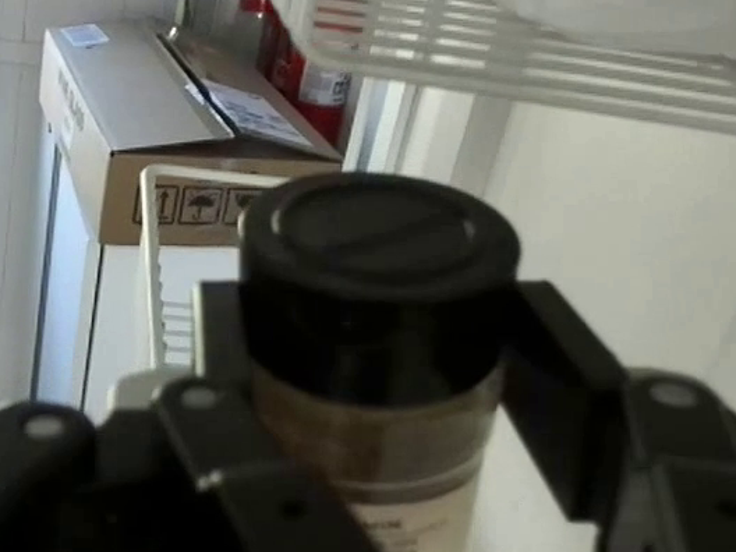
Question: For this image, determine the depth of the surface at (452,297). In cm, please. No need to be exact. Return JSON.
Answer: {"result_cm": 16}

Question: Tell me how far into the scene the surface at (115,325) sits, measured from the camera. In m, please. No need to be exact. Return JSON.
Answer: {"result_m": 1.12}

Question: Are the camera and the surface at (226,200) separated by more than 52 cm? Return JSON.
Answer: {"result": true}

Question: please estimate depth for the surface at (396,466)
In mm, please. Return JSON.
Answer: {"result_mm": 168}

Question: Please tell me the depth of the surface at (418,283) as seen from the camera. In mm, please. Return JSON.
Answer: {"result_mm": 158}

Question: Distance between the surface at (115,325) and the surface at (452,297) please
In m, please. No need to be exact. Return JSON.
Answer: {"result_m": 1.01}

